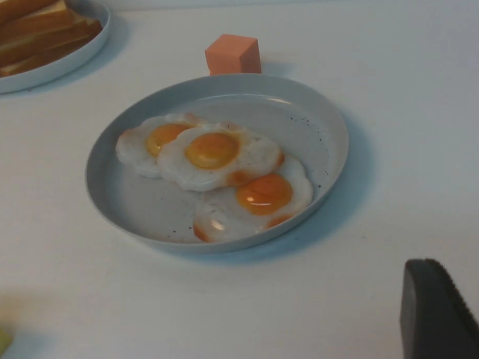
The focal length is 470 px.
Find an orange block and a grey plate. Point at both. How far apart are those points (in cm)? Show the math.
Orange block: at (233, 54), depth: about 39.6 cm
Grey plate: at (282, 115), depth: about 38.0 cm
Offset across the image: about 6.8 cm
Depth offset = 39.6 - 38.0 = 1.6 cm
Total distance = sqrt(offset across the image^2 + depth offset^2) = sqrt(6.8^2 + 1.6^2) = 7.0 cm
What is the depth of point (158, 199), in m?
0.32
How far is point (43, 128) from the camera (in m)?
0.40
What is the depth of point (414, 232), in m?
0.29
